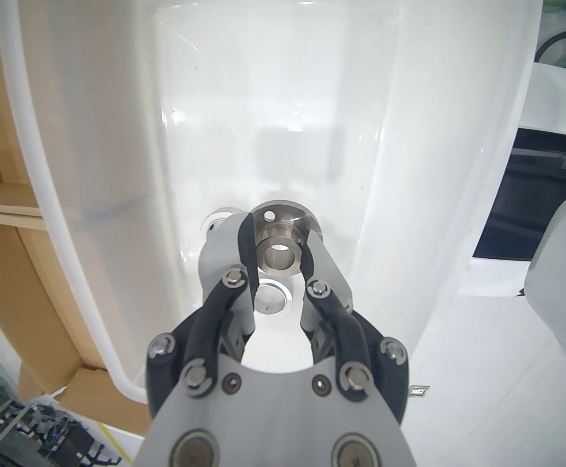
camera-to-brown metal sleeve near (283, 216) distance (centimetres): 12.9
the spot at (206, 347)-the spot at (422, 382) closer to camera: spot at (206, 347)
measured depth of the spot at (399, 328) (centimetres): 21.5
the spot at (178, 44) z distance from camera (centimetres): 14.4
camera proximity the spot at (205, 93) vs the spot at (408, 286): spot at (205, 93)
